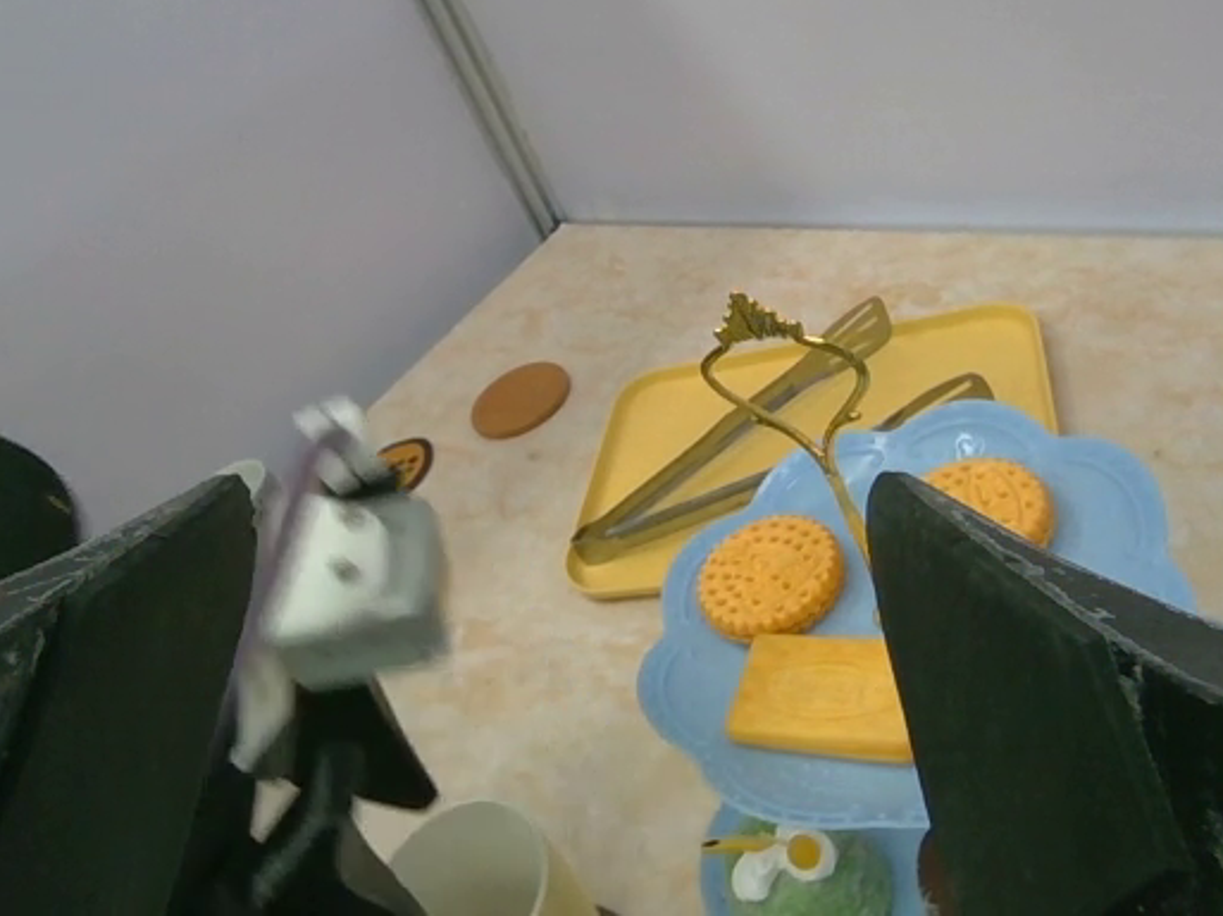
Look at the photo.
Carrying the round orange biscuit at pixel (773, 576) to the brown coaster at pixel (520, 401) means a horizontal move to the left in the frame.
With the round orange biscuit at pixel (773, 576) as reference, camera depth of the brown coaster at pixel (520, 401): farther.
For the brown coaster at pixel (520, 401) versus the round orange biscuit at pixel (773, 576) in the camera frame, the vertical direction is up.
